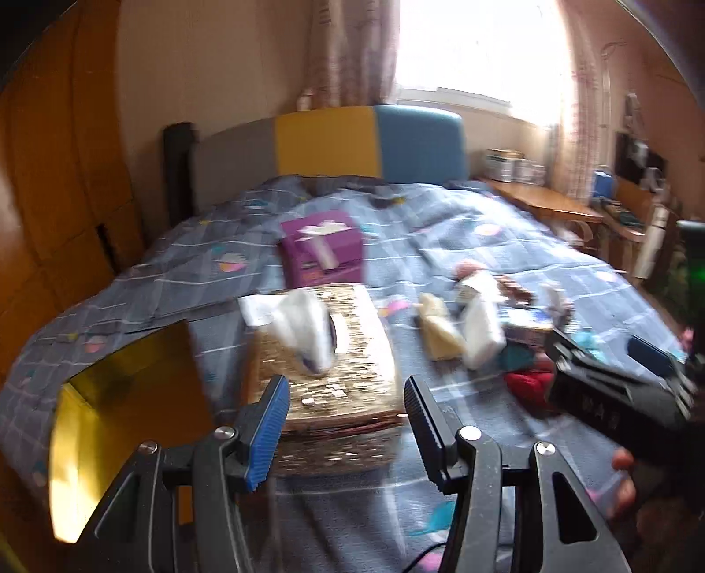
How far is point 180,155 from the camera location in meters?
0.88

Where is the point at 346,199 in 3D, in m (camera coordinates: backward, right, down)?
(-0.745, 0.002, -0.314)

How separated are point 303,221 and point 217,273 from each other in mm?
309

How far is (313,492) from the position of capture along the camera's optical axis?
20.2cm

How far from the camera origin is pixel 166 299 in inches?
18.39

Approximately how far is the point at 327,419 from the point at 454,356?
0.22 m

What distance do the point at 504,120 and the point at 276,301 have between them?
1.62 m

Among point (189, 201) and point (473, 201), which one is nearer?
point (473, 201)

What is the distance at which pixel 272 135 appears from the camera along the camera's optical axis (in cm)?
85.1

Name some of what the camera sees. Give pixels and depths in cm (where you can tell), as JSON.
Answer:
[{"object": "gold tissue box", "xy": [325, 354], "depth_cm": 19.3}, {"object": "gold open container", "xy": [119, 396]}]

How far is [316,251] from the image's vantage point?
30.4 centimetres

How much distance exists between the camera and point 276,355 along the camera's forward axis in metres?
0.20

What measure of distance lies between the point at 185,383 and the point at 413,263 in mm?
443

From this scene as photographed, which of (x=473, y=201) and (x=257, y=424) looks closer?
(x=257, y=424)

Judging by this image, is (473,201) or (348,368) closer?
(348,368)

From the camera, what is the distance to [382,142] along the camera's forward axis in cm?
87.4

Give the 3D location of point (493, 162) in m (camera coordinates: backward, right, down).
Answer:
(-1.093, 0.760, -0.747)

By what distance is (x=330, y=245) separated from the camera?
0.31 metres
